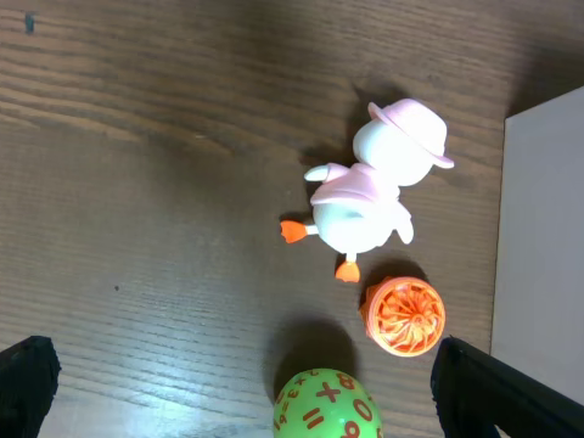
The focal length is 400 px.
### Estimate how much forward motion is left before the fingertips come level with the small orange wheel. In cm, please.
approx. 13 cm

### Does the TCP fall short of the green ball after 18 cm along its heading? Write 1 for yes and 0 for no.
0

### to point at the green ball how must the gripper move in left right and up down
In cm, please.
5 cm to the right, 12 cm down

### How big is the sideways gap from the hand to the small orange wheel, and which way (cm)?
11 cm to the right

